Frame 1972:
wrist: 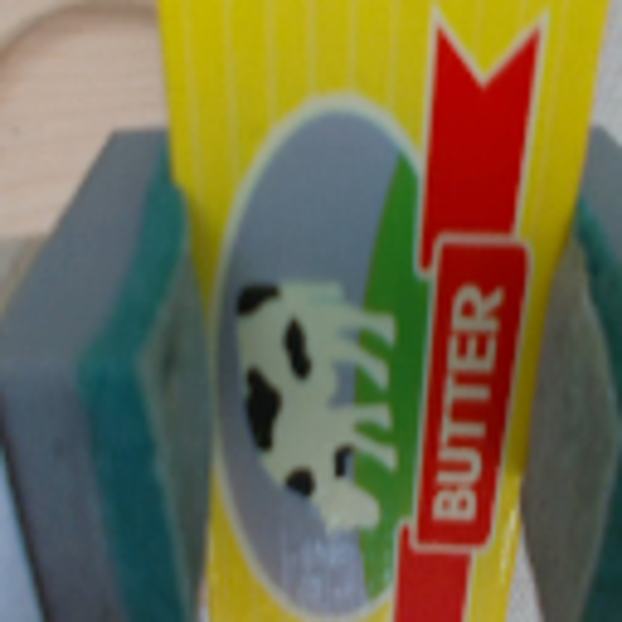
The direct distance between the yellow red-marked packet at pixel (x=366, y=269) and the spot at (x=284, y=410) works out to 19 mm.
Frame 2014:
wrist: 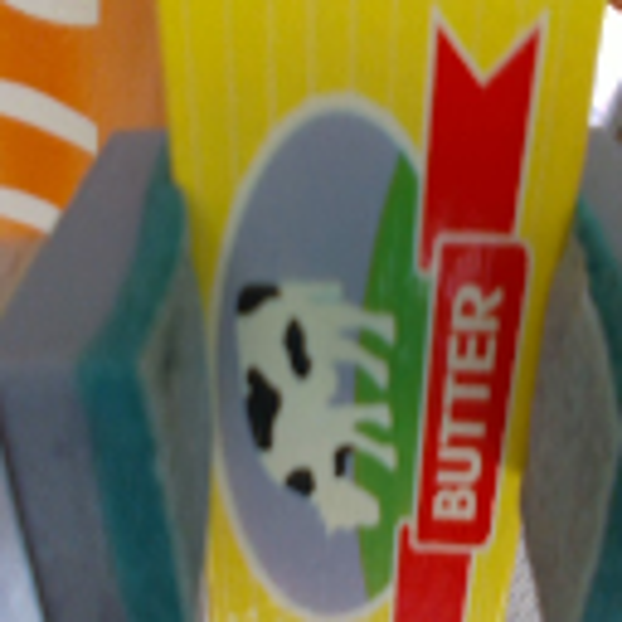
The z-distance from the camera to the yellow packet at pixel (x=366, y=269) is 73 mm.
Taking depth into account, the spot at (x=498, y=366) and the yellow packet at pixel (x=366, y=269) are 20 mm apart.
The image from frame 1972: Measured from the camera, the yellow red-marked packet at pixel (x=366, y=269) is 74 mm away.
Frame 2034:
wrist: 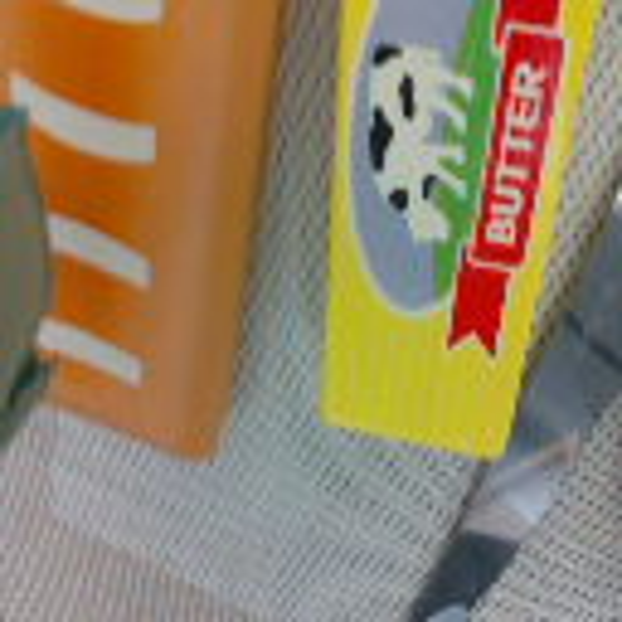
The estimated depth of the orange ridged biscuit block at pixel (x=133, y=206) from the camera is 107 mm.
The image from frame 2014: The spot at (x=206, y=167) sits 70 mm from the camera.
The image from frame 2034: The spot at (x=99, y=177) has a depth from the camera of 106 mm.
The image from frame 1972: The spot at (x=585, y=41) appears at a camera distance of 65 mm.
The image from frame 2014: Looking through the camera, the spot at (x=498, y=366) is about 78 mm away.
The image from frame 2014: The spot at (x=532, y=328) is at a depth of 76 mm.
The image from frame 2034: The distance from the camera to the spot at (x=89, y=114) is 103 mm.
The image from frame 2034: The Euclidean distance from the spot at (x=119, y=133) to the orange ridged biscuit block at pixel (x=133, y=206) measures 10 mm.
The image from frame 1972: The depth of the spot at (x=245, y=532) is 87 mm.
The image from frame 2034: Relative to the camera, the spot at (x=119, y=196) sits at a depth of 107 mm.
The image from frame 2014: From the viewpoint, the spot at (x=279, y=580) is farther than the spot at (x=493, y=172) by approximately 21 mm.
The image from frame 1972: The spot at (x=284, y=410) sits 81 mm from the camera.
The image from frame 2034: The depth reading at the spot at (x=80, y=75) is 102 mm.
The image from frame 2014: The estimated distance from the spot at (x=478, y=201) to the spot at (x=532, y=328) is 15 mm.
